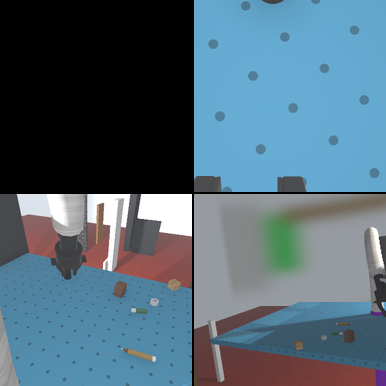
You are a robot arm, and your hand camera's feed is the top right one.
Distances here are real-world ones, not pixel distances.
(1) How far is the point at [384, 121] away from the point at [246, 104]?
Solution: 11.8 cm.
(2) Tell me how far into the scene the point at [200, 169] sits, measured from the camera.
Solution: 20.4 cm.
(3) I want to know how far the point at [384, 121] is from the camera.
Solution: 21.8 cm.
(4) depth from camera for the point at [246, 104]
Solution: 20.9 cm.
